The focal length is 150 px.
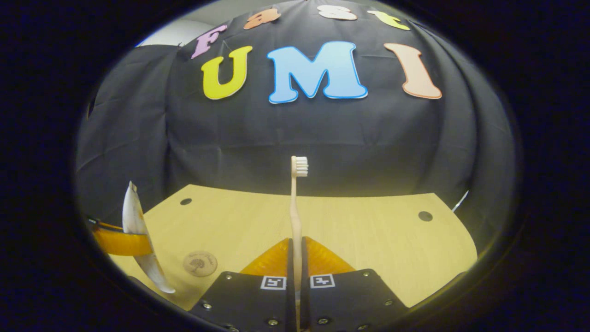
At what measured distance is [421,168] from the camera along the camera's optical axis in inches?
15.88

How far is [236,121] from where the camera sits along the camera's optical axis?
549 millimetres

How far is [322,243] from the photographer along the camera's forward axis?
28.9cm

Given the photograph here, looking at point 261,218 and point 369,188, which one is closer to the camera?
point 261,218

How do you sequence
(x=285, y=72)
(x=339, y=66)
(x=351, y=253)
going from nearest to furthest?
(x=351, y=253)
(x=339, y=66)
(x=285, y=72)

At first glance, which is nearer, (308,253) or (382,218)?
(308,253)

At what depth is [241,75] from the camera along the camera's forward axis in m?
0.478

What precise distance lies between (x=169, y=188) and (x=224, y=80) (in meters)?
0.775

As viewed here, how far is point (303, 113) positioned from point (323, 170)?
238mm

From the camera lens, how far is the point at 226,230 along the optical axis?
13.18 inches

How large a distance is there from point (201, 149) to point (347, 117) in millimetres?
685

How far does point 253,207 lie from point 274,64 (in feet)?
1.975

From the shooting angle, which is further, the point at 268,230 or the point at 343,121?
the point at 343,121

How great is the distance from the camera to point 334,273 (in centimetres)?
7.3

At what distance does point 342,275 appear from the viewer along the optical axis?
0.210 ft

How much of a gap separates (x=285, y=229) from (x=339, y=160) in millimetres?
307

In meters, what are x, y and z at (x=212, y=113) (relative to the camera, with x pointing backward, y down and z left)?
(-0.564, -0.301, 0.388)

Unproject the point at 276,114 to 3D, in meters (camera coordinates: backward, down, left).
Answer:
(-0.498, -0.230, 0.070)

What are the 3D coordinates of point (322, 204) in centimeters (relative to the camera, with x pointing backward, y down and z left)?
(-44.1, 12.0, -8.2)

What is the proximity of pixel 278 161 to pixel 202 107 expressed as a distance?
1.677ft

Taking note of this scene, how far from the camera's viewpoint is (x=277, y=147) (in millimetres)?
536

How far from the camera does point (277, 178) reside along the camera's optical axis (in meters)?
0.575

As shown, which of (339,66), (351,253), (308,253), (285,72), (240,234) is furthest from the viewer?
(285,72)
